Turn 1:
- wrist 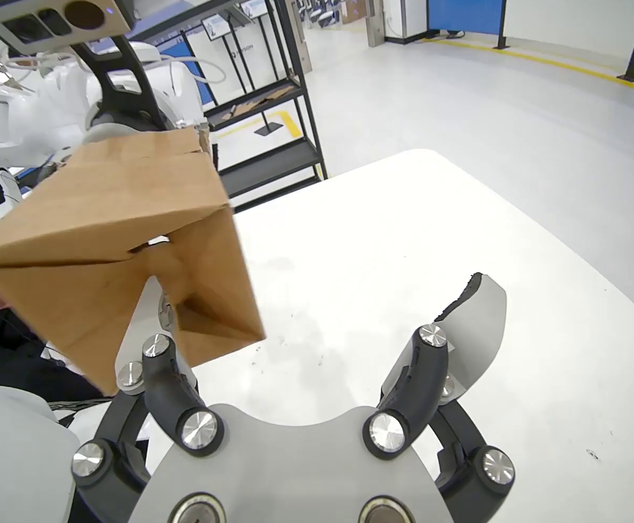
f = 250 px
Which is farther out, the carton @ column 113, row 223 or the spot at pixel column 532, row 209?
The spot at pixel column 532, row 209
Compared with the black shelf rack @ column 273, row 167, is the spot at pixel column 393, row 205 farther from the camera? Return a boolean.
False
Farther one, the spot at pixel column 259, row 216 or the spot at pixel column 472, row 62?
The spot at pixel column 472, row 62
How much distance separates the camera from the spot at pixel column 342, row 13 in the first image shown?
13.8 ft
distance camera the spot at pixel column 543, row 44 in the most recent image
7.8 ft
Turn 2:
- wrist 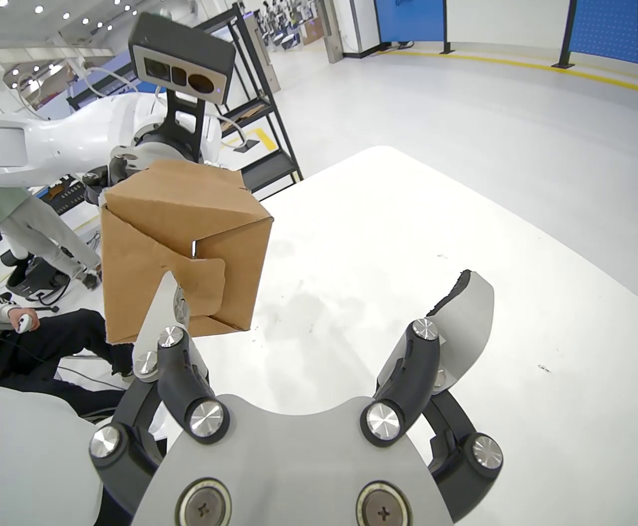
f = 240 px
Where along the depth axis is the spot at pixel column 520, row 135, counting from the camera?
4.7 ft
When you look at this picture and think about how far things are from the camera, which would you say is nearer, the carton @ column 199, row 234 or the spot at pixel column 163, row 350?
The spot at pixel column 163, row 350
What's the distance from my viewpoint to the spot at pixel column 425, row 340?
0.2 ft
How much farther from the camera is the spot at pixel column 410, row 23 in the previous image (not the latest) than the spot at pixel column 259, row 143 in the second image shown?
2.5 ft
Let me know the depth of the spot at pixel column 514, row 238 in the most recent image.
1.1 ft
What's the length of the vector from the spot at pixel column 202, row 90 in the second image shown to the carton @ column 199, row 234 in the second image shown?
0.4 ft
